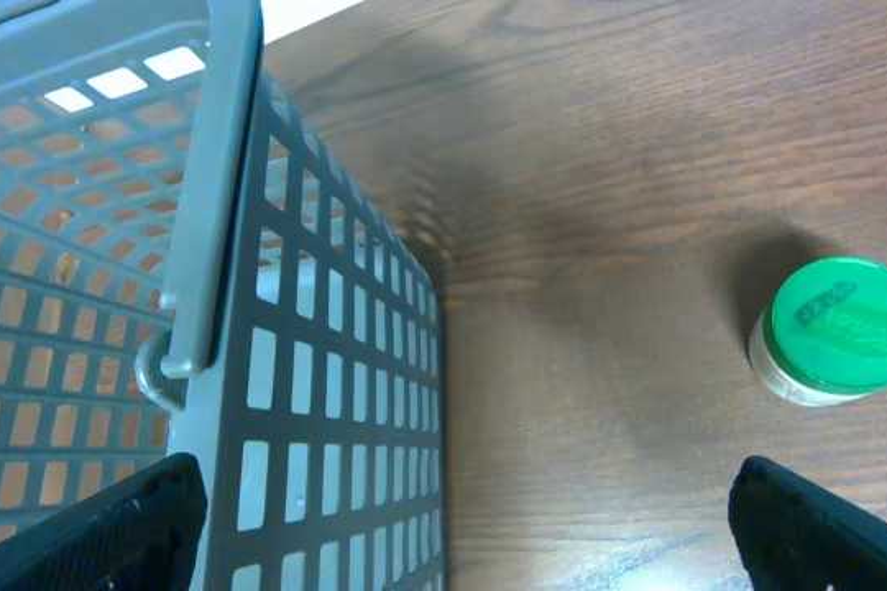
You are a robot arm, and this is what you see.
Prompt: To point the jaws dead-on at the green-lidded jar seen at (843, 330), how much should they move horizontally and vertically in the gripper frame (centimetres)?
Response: 17.7 cm right, then 5.2 cm down.

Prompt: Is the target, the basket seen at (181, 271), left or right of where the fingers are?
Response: Left.

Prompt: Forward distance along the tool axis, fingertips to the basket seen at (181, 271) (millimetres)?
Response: About 50 mm.

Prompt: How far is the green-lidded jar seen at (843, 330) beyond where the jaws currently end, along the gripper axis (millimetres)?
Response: About 146 mm.

